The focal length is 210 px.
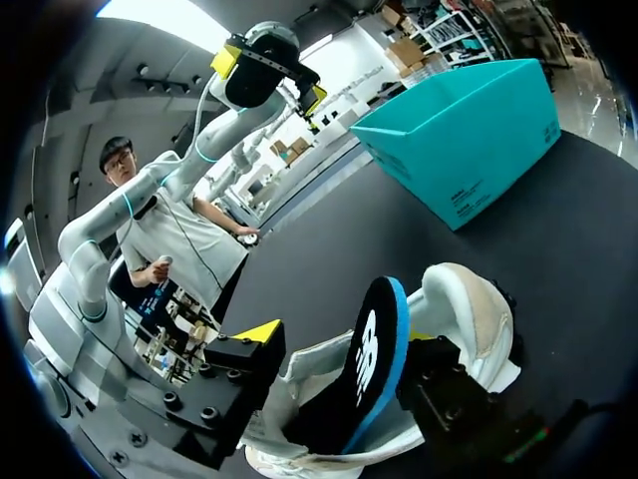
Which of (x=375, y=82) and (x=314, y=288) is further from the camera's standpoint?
(x=375, y=82)

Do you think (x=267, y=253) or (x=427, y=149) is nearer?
(x=427, y=149)

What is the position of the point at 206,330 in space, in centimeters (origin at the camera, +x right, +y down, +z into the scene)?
(-235.5, 158.4, 317.2)

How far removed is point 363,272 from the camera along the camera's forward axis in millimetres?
312

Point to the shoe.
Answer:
(463, 314)

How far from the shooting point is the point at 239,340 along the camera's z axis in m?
0.079

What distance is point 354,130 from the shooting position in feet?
1.445

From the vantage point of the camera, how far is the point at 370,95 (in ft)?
11.077

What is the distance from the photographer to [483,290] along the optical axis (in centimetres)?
8.0

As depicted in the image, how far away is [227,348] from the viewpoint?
0.071m

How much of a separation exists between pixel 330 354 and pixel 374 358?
0.057m

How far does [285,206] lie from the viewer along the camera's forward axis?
3.762 feet

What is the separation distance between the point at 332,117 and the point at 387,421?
396.5 centimetres

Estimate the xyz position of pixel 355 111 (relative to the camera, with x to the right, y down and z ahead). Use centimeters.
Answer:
(23.0, -138.2, 182.9)

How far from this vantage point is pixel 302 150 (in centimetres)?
398.9

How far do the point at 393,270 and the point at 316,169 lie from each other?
3.572 ft

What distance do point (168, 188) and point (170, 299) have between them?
7.021ft

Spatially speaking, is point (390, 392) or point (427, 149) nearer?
point (390, 392)
